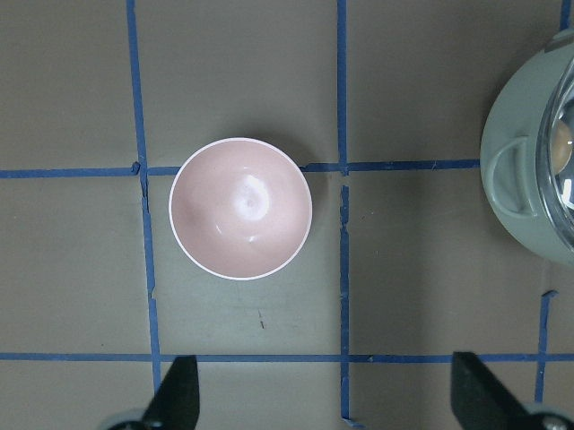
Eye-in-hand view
The pink bowl near (x=240, y=208) sits 48.8 cm from the camera.
Looking through the camera, point (x=172, y=79) is about 48.1 cm away.
Going straight from the pink bowl near (x=240, y=208) to point (x=172, y=79) covers 16.9 cm.
Measured from the camera, point (x=412, y=329) is 50.8 cm away.
